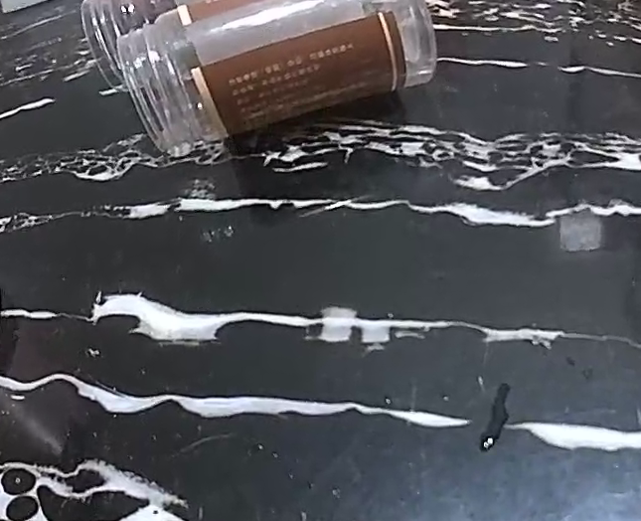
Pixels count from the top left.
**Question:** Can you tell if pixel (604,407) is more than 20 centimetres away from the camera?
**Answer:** no

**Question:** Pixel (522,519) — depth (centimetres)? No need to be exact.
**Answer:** 14 centimetres

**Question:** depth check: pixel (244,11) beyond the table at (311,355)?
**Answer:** yes

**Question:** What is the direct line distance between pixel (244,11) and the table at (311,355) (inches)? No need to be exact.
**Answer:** 5 inches

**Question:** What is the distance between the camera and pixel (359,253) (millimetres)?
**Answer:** 210 millimetres

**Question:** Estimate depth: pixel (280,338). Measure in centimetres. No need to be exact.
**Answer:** 19 centimetres

